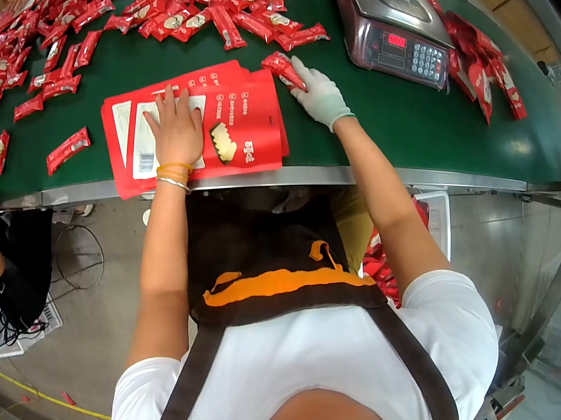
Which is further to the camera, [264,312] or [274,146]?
[274,146]

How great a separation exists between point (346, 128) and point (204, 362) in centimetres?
40.1

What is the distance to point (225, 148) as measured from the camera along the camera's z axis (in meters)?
0.402

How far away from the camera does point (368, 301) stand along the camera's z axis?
0.784 ft

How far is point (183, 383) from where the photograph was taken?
181mm

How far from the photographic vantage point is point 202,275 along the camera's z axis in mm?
462

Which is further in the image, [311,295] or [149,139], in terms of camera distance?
[149,139]

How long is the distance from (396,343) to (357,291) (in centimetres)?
8.1

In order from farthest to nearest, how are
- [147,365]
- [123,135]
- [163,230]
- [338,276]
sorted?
[123,135] > [163,230] > [338,276] > [147,365]

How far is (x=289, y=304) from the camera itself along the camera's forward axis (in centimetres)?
25.7

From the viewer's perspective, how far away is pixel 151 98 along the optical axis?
41.4 centimetres

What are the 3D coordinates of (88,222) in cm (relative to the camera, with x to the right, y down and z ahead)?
(-94.7, 5.3, 96.9)

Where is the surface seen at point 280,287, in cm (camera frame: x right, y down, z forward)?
(0.2, 9.0, 28.3)

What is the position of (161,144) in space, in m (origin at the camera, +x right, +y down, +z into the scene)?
(-0.196, -0.114, 0.375)

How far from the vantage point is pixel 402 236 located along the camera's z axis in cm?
33.5

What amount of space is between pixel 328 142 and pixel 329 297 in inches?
13.09

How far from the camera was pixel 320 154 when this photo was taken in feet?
1.621

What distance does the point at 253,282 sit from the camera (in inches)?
11.91

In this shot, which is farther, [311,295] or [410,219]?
[410,219]

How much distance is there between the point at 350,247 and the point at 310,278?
0.344 m

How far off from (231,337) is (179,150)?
281mm

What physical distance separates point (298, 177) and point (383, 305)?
324 millimetres

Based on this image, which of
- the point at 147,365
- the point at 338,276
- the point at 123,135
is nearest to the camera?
the point at 147,365
